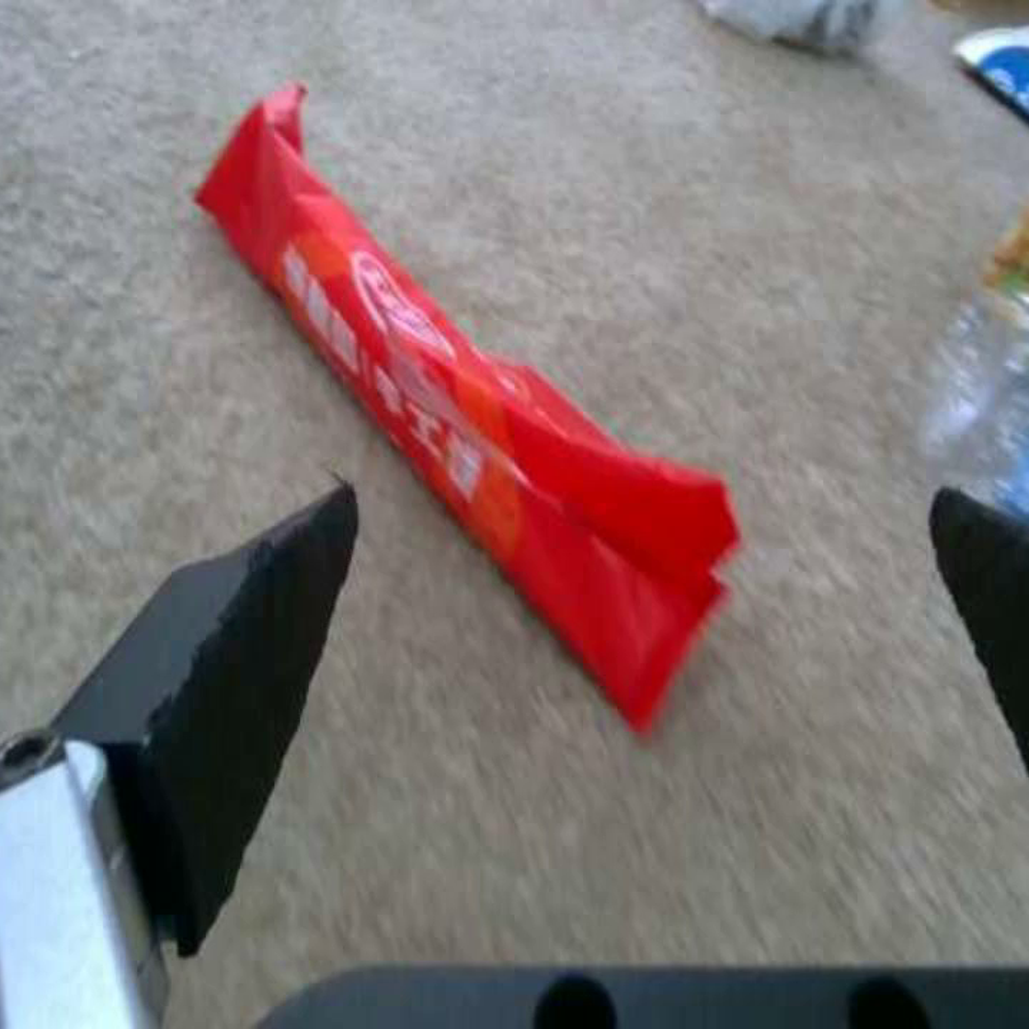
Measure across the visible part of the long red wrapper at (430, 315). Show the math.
True size ≈ 21.0 cm
Opposite edges: (253, 106), (699, 631)
Apparent size = √((699 − 253)² + (631 − 106)²) = 689 px
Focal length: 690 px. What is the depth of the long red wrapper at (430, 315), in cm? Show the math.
Depth = focal length × true size ÷ apparent size = 690 × 21.0 ÷ 689 = 21.0 cm
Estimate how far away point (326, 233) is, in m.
0.223
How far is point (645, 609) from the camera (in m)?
0.188
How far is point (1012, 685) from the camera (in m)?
0.103
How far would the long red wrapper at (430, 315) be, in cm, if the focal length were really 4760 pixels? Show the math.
Depth = focal length × true size ÷ apparent size = 4760 × 21.0 ÷ 689 = 145.1 cm
